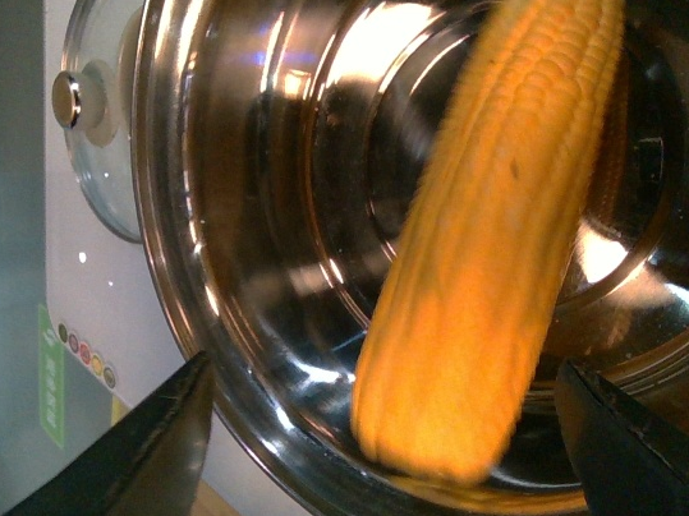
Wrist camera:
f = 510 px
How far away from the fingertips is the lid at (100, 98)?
Approx. 39.9 cm

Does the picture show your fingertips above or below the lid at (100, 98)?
Below

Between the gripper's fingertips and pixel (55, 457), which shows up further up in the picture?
The gripper's fingertips

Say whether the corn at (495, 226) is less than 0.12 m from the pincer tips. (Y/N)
Y

